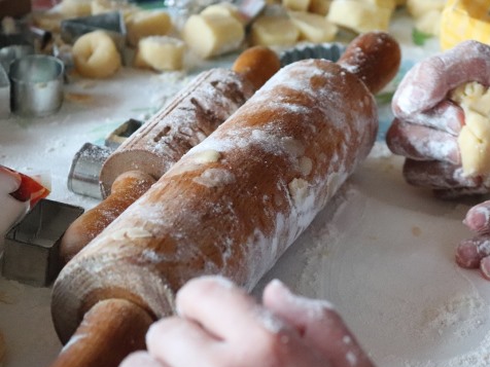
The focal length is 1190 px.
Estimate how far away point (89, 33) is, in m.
1.09
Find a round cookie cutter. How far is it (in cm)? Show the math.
Position in the image: (36, 85)
Edges: (32, 116), (40, 54)
Size in pixels = √((40 - 32)² + (116 - 54)²) = 63 px
Physical size ≈ 5.2 cm
Distance = focal length × physical size / size in pixels = 1190 × 5.2 / 63 = 98.2 cm
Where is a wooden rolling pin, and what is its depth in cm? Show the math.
Position in the image: (169, 139)
Edges: (60, 244), (268, 48)
Size in pixels = √((268 - 60)² + (244 - 48)²) = 286 px
Physical size ≈ 20.9 cm
Distance = focal length × physical size / size in pixels = 1190 × 20.9 / 286 = 87.0 cm
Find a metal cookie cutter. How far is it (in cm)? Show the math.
Position in the image: (96, 160)
Edges: (72, 191), (131, 118)
Size in pixels = √((131 - 72)² + (191 - 118)²) = 94 px
Physical size ≈ 7.0 cm
Distance = focal length × physical size / size in pixels = 1190 × 7.0 / 94 = 88.6 cm
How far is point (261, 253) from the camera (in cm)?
77.3
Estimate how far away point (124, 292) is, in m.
0.71
